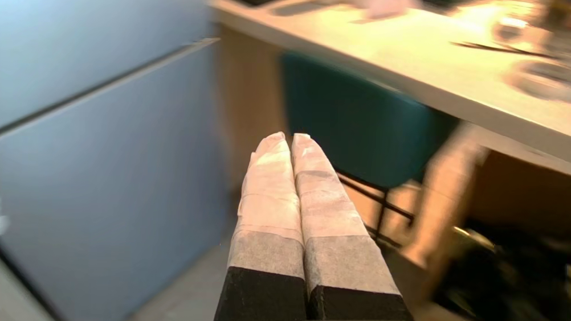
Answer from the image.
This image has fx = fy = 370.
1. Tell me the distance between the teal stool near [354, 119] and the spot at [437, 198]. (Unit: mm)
around 1040 millimeters
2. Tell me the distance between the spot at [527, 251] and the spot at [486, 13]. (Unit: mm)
around 770 millimeters
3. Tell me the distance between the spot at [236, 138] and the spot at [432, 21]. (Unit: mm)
around 696 millimeters
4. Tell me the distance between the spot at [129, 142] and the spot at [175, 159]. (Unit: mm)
around 172 millimeters
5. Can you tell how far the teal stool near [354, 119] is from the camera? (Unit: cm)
around 78.5 centimeters
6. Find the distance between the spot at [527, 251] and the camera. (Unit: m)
around 1.234 meters
